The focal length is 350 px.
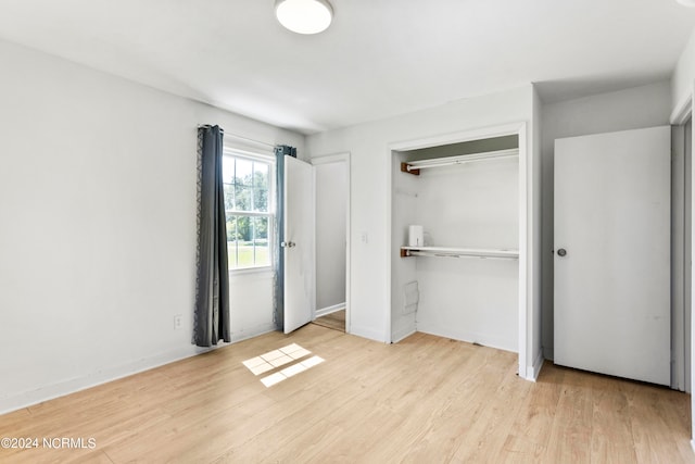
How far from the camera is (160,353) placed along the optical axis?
9.98 ft

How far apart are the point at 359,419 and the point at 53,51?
3.23m

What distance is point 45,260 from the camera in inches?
95.2

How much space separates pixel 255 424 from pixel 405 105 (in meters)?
2.95

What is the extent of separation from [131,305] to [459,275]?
3180mm

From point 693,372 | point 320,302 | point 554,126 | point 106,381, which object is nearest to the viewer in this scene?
point 693,372

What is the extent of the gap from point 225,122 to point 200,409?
2630mm

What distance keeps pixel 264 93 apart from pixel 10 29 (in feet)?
5.35

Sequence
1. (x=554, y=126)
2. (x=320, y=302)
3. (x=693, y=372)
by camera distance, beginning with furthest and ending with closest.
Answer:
(x=320, y=302) → (x=554, y=126) → (x=693, y=372)

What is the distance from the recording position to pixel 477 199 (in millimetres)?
3697

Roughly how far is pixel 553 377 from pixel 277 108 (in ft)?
11.3

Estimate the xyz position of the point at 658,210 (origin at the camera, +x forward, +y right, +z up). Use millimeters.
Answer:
(2684, 2414, 168)

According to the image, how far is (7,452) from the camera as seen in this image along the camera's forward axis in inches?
73.8

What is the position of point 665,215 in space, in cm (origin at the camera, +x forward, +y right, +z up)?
(266, 244, 13)

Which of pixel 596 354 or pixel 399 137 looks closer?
pixel 596 354

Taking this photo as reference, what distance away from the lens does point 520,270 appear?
288 cm

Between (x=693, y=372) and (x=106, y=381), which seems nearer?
(x=693, y=372)

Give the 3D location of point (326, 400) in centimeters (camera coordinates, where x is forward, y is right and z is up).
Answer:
(246, -15, -120)

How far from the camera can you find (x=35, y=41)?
7.42 ft

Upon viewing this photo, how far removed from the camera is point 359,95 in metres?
3.09

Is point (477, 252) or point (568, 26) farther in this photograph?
point (477, 252)

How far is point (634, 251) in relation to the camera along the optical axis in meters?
2.75

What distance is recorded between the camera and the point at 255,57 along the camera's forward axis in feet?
7.87
